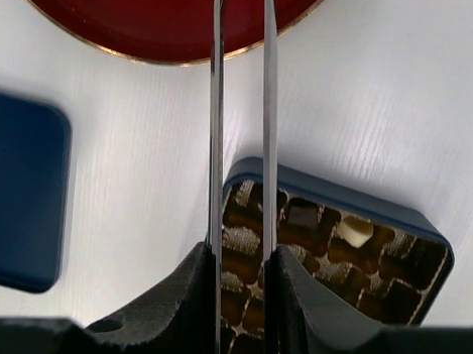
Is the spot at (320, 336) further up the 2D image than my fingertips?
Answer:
no
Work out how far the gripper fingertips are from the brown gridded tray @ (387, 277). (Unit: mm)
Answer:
~214 mm
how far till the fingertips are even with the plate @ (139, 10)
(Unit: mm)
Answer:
~219 mm
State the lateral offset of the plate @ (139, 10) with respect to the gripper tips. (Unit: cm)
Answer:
left: 8.1 cm
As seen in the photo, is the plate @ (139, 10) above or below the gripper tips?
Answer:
above
